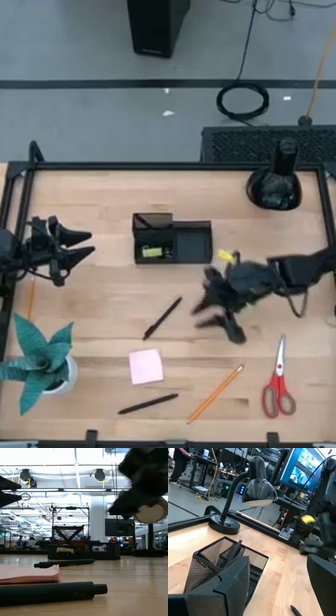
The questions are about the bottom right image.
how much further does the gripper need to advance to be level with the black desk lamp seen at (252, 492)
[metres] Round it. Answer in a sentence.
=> To be level with the black desk lamp seen at (252, 492), the gripper must still advance 0.42 metres.
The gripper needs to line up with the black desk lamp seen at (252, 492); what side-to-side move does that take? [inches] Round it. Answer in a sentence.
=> Centering the tool tip on the black desk lamp seen at (252, 492) calls for a sideways translation of 2 inches to the left.
